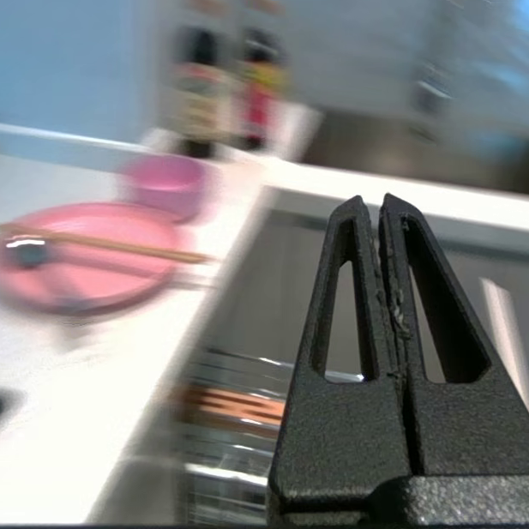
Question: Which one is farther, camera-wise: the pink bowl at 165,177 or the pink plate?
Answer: the pink bowl

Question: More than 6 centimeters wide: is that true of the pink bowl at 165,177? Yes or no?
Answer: yes

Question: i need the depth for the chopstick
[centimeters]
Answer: ~62.7 centimeters

